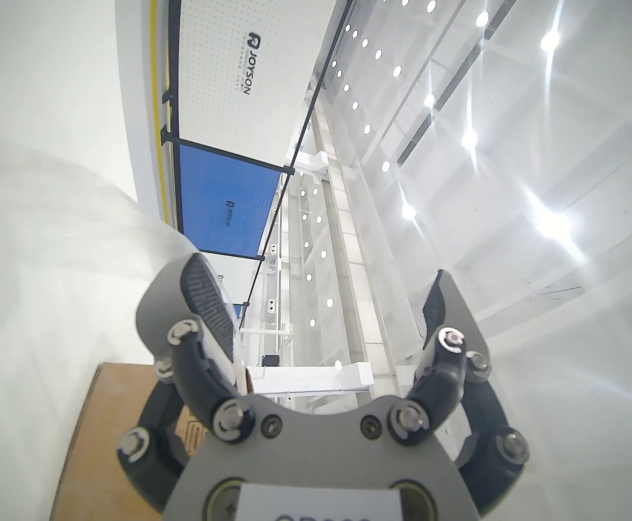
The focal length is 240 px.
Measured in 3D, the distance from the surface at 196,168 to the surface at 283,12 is 1.48 metres.
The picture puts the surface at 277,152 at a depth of 2.22 metres.
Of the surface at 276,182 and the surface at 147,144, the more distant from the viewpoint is the surface at 276,182.
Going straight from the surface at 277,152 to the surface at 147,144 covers 1.05 metres.
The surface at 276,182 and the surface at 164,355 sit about 2.58 metres from each other.
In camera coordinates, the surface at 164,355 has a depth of 0.08 metres.
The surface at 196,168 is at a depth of 2.28 metres.
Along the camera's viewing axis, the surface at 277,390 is 5.31 metres out.
